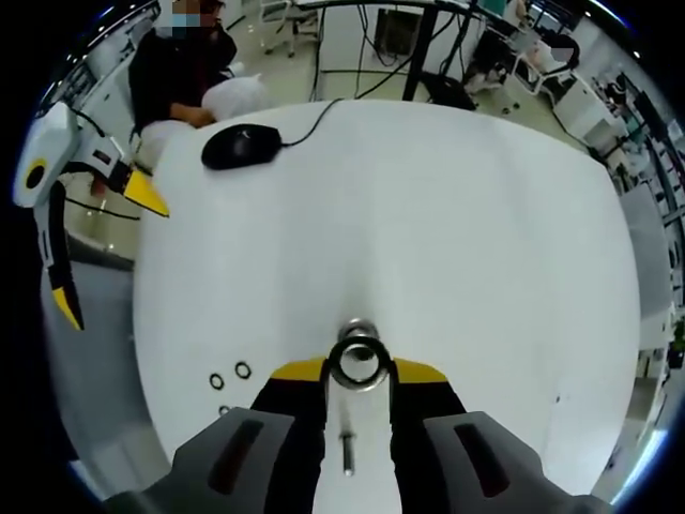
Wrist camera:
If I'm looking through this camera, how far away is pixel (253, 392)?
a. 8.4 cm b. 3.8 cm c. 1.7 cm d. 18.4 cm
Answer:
d. 18.4 cm
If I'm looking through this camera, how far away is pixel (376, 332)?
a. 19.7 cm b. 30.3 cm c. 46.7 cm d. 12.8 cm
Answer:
a. 19.7 cm
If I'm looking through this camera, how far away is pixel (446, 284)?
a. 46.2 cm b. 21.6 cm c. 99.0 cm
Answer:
b. 21.6 cm
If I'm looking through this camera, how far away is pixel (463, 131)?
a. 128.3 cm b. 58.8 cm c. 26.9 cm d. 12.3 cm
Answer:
c. 26.9 cm
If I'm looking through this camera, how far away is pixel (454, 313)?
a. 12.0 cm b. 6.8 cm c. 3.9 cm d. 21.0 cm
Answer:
d. 21.0 cm
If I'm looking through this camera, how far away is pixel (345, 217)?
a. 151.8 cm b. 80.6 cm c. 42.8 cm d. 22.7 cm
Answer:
d. 22.7 cm
